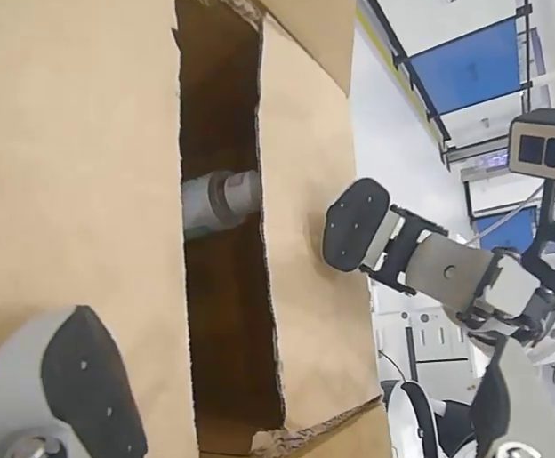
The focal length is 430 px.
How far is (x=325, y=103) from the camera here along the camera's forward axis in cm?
31.4

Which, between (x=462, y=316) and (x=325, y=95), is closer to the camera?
(x=462, y=316)

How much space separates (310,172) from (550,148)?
5.57 inches

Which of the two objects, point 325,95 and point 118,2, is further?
point 325,95

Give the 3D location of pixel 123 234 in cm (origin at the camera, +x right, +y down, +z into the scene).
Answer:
(-5.1, 0.2, 14.4)

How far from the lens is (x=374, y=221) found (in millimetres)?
272

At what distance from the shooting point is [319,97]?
0.307 meters

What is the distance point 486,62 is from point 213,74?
4.488 meters

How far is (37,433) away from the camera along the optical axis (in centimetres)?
7.4

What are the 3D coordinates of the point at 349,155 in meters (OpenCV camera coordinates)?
(0.055, -0.055, 0.339)

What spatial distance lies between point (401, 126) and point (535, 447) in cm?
423.2

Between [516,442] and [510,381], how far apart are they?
0.022 meters

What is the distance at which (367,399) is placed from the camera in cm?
29.6

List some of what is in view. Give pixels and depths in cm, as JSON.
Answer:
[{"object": "small bottle", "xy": [218, 199], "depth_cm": 29.2}]

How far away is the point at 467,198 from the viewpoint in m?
6.383

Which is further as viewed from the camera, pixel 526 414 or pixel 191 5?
pixel 191 5

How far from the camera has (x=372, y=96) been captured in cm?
340.9

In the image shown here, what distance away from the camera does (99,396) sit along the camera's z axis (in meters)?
0.099
